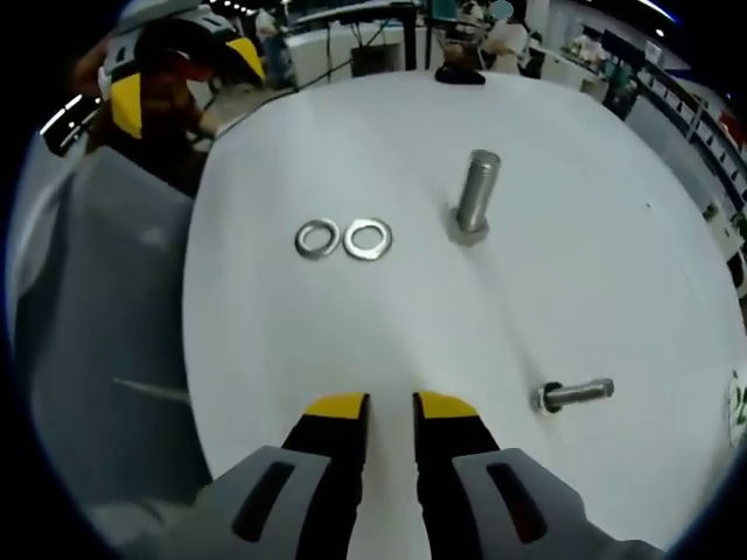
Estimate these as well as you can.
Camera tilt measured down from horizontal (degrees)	62
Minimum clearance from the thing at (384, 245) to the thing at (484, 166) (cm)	4
